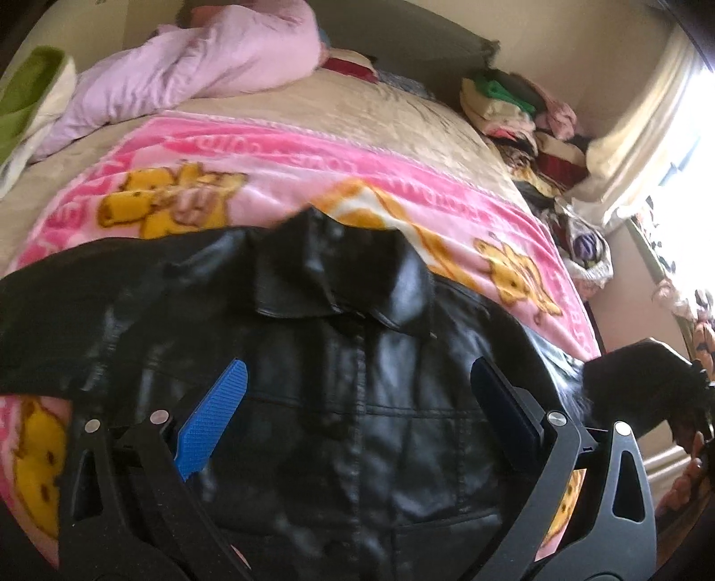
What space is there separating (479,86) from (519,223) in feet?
4.048

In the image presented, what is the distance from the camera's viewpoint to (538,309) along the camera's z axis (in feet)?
1.275

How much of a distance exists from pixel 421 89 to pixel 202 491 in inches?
72.84

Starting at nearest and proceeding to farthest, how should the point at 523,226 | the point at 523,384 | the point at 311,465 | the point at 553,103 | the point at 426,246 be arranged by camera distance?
the point at 311,465 → the point at 523,384 → the point at 426,246 → the point at 523,226 → the point at 553,103

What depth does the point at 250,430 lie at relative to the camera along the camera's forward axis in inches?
7.17

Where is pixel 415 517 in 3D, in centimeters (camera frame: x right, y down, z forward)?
(5.1, 20.0, 17.0)

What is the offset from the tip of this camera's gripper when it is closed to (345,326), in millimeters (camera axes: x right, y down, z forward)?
(-11, 4, 131)

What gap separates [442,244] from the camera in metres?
0.398

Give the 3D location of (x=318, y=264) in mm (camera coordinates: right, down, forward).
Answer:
(-39, -21, 275)

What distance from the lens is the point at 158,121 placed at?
0.393 meters

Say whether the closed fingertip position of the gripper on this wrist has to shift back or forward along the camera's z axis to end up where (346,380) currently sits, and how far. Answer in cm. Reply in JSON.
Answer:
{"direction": "forward", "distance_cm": 10.2}

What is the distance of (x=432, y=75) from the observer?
4.346 feet

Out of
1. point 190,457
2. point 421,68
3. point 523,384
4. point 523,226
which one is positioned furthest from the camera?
point 421,68

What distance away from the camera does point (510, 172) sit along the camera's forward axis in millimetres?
1242

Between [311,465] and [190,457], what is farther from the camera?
[311,465]

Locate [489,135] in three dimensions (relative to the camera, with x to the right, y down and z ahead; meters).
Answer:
(0.725, -0.816, 1.216)

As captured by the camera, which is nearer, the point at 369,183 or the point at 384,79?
the point at 369,183

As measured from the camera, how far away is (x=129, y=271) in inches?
7.38

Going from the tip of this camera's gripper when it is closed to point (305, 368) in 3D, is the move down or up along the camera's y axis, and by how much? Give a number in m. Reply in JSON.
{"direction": "down", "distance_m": 0.037}

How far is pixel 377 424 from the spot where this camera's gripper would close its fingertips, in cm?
12.6

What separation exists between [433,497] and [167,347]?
0.267 m

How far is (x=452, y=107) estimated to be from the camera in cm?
146.4

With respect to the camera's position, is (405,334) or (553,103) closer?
(405,334)

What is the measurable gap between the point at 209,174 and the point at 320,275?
0.245 m

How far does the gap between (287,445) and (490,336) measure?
25.9 centimetres

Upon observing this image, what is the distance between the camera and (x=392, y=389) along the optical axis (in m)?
0.244

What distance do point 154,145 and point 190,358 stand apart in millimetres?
375
